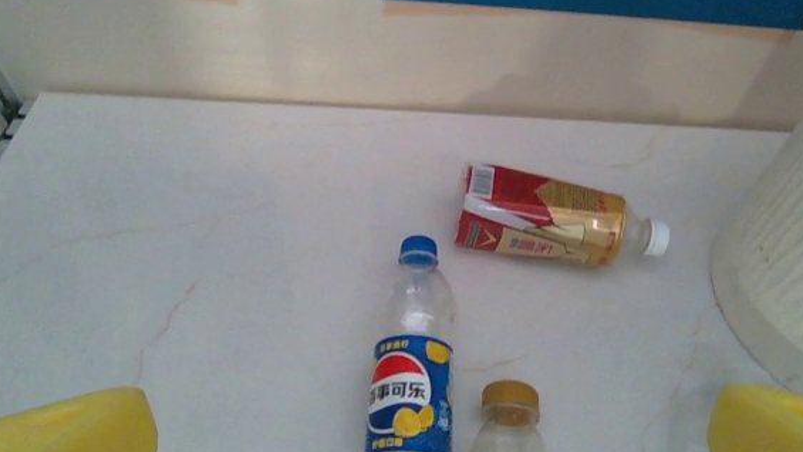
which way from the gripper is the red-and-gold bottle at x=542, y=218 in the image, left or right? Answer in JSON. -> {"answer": "right"}
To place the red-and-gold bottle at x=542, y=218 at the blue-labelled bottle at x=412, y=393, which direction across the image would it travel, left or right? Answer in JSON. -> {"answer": "left"}
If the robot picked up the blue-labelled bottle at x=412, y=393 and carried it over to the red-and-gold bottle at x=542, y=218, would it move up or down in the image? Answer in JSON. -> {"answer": "up"}
